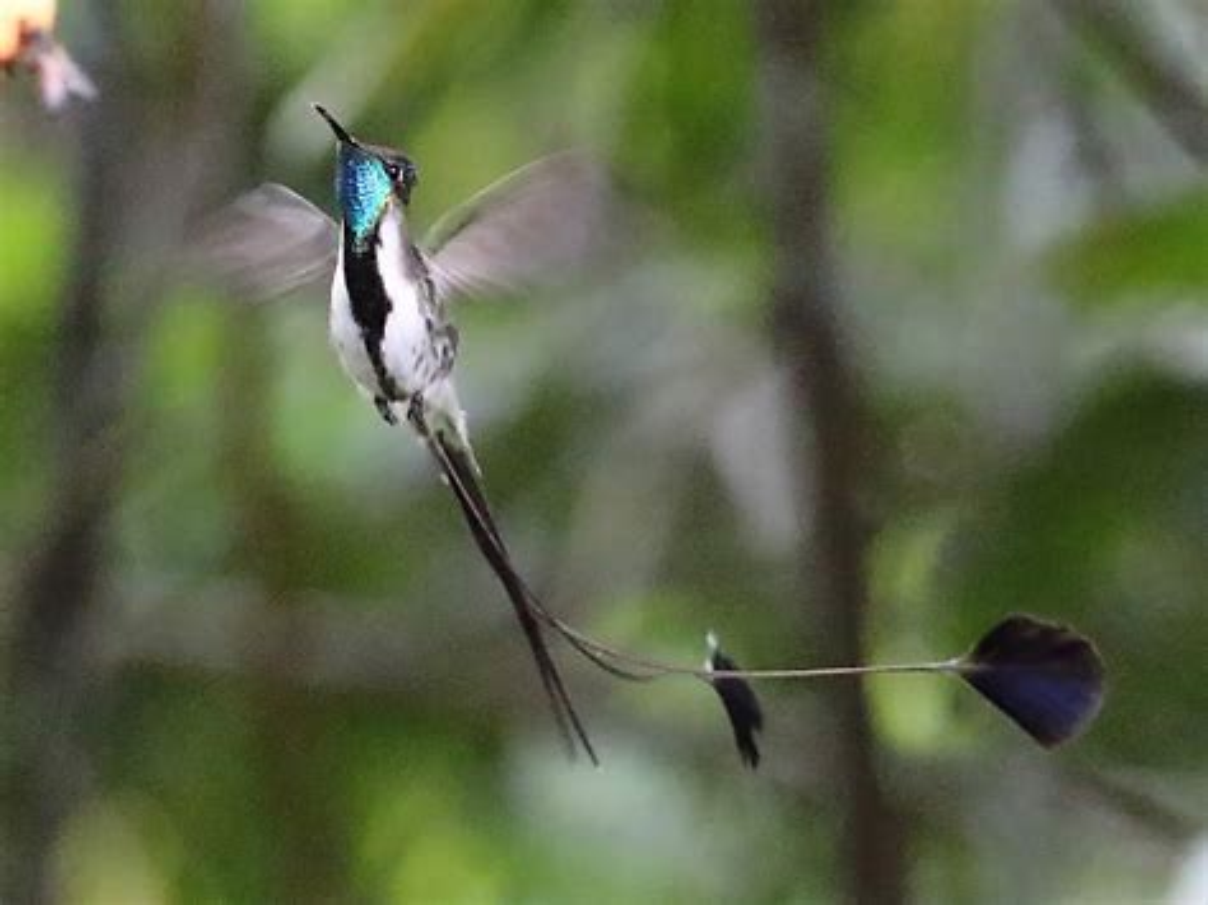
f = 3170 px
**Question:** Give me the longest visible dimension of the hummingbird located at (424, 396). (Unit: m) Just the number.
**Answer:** 0.167

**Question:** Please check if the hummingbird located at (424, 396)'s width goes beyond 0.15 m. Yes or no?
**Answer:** no

